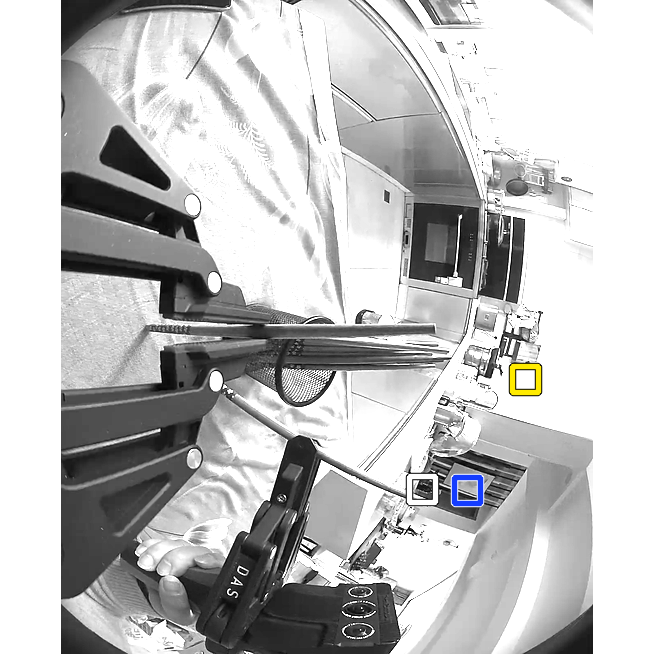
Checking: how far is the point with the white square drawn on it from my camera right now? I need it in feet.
7.4 ft
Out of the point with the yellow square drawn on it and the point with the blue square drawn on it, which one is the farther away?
the point with the blue square drawn on it
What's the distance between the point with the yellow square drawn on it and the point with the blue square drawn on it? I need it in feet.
7.5 ft
